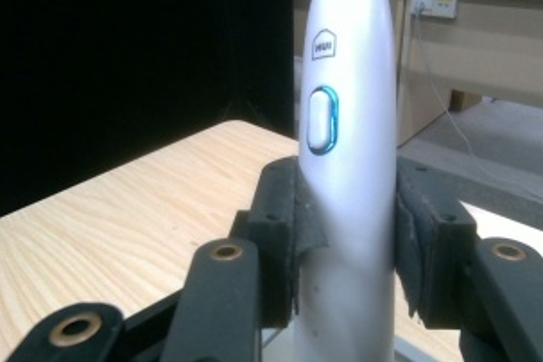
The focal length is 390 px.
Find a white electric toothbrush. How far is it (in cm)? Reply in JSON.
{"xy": [343, 319], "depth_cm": 9.2}
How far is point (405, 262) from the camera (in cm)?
8.7
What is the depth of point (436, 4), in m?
1.510
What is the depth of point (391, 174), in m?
0.095
